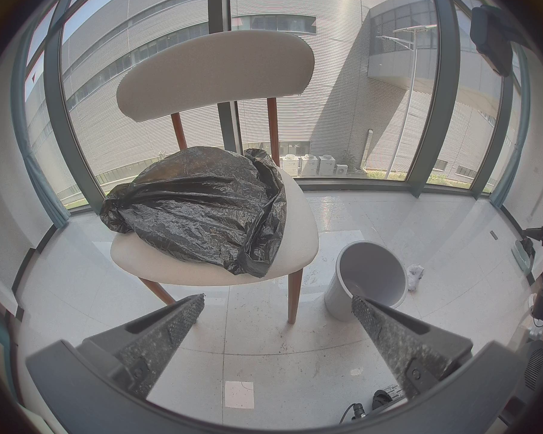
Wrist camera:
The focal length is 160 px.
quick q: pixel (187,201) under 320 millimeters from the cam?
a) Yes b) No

a

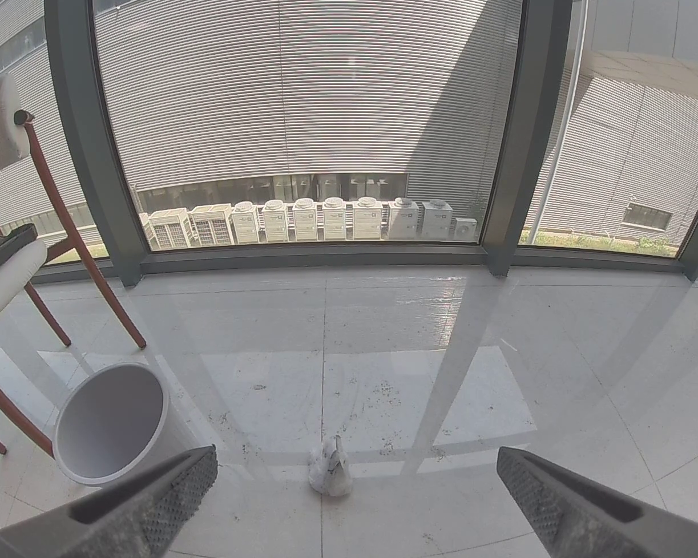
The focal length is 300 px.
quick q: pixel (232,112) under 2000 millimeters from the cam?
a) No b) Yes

b

